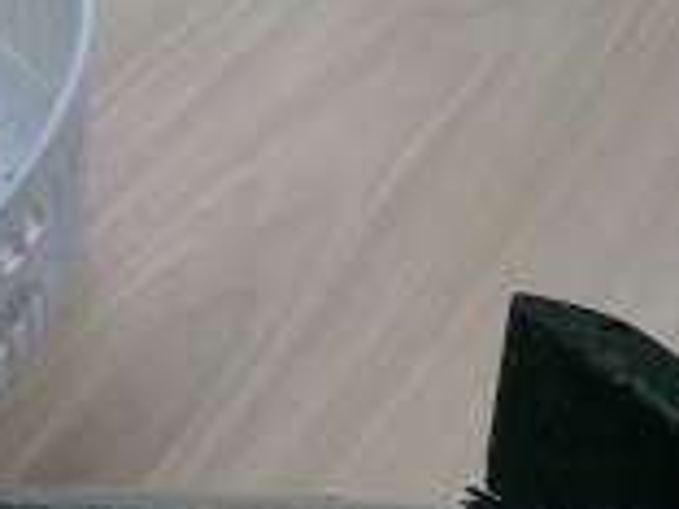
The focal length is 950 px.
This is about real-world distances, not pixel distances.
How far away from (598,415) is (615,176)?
0.239 metres

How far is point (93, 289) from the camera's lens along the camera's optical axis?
0.265m

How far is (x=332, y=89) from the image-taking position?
313 mm

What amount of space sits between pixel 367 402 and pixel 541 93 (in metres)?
0.124

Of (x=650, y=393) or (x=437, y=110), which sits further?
(x=437, y=110)

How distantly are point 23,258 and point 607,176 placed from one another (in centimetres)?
19.7

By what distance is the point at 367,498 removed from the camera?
0.256 m

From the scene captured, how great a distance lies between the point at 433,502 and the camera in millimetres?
259

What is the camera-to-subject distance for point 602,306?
0.973 ft

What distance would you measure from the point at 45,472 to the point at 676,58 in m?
0.246

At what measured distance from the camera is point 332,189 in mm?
296

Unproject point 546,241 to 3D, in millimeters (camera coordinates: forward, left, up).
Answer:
(303, -59, 3)

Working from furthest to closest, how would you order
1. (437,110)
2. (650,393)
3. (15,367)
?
(437,110), (15,367), (650,393)

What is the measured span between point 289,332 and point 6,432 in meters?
0.084

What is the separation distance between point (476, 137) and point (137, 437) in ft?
0.474

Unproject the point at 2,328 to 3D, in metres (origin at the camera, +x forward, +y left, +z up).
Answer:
(0.199, 0.074, -0.016)

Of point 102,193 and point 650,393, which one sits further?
point 102,193

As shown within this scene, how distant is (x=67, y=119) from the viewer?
17.6cm

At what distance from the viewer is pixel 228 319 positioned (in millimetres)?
270

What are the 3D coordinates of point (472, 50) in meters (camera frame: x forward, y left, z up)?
(0.330, -0.041, 0.067)

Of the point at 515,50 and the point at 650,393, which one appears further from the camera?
the point at 515,50

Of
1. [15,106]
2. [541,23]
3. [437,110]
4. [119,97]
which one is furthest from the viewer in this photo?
[541,23]

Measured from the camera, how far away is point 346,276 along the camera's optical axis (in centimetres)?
28.4
